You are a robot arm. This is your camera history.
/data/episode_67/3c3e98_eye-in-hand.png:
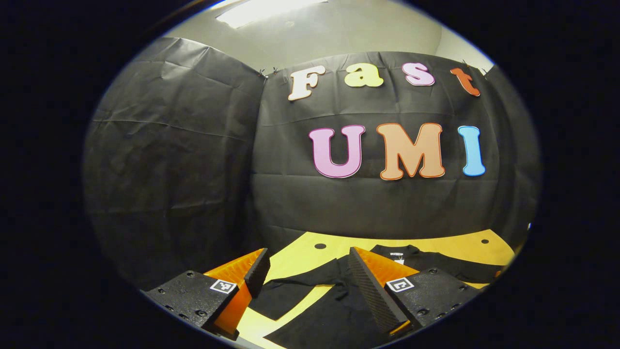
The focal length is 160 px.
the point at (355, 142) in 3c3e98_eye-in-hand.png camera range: 0.719m
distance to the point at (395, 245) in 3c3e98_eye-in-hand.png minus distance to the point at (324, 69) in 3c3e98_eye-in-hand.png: -0.259m
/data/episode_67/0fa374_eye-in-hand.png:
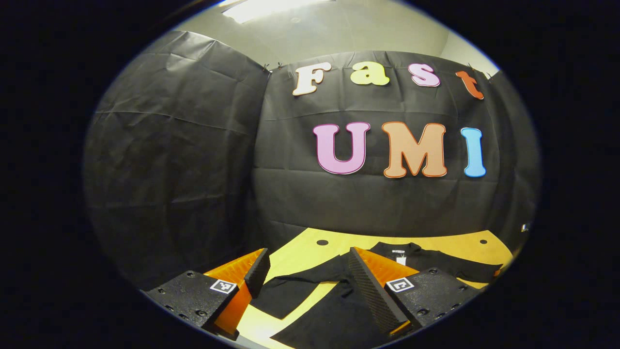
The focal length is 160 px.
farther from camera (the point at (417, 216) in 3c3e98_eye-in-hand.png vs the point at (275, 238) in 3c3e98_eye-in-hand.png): the point at (275, 238) in 3c3e98_eye-in-hand.png
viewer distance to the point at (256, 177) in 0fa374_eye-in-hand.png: 0.945m
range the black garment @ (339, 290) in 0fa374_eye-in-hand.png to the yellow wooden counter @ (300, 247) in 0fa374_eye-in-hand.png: 0.285m
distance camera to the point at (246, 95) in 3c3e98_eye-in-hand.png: 0.876m
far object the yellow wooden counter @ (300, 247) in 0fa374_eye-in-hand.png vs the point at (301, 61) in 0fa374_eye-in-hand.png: the point at (301, 61) in 0fa374_eye-in-hand.png
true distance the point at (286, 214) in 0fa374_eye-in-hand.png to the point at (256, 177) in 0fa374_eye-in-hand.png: 0.331m
